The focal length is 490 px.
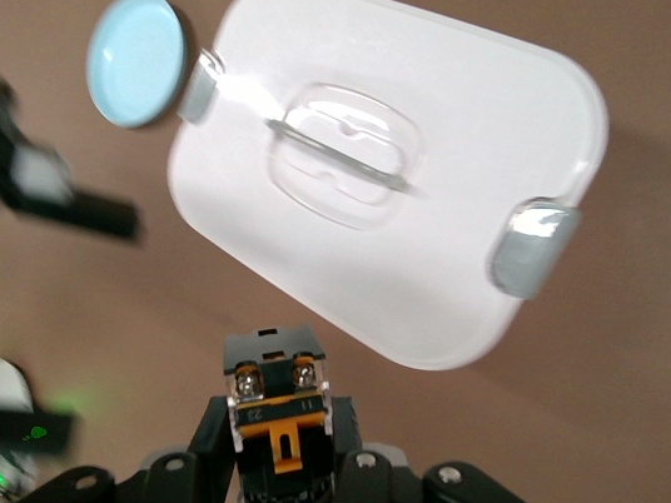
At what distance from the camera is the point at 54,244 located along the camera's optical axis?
0.768 meters

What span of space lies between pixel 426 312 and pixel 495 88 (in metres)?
0.159

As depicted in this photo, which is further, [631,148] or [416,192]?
[631,148]

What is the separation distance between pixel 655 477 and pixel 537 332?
0.145 metres

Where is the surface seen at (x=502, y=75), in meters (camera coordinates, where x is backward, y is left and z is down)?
(-0.323, -0.110, -0.116)

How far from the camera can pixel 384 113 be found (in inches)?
14.15

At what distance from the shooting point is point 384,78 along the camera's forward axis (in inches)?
14.13

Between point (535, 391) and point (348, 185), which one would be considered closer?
point (348, 185)

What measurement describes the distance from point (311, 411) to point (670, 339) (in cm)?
40.0

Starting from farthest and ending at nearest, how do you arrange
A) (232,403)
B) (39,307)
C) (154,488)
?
(39,307) > (232,403) > (154,488)

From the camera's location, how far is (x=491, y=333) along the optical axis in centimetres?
32.9

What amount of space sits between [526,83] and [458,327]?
166 millimetres

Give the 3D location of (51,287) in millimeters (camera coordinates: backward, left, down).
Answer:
(-768, 464, 59)

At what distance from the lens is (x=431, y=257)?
0.344 m

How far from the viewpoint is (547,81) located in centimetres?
31.1

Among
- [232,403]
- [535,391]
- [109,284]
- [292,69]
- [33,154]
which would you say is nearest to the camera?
[232,403]

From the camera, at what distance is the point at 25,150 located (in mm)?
332

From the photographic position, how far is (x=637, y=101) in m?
0.421

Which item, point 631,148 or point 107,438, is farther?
point 107,438

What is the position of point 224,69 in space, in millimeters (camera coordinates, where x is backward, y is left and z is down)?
(-424, 99, -162)

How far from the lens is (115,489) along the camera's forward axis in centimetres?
11.0

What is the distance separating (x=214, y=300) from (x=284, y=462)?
50.8 cm

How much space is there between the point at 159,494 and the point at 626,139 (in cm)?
45.7
